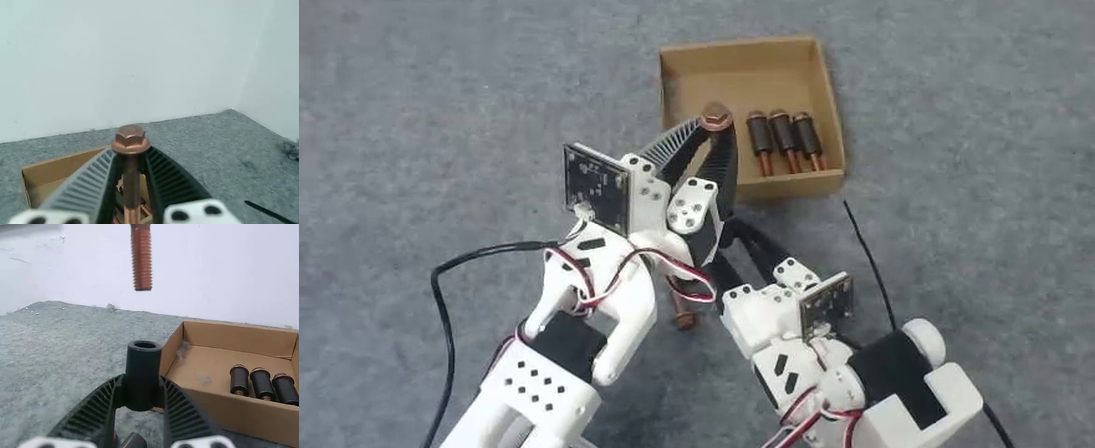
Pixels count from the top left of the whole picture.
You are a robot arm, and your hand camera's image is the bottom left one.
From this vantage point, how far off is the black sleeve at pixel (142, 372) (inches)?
Around 4 in.

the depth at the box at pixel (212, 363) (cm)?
Around 30 cm.

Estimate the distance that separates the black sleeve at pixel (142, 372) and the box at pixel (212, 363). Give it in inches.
Around 8 in.

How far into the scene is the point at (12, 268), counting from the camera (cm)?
Around 65 cm.

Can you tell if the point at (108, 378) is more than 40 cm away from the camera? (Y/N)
N.

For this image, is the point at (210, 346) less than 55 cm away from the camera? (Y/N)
Y.

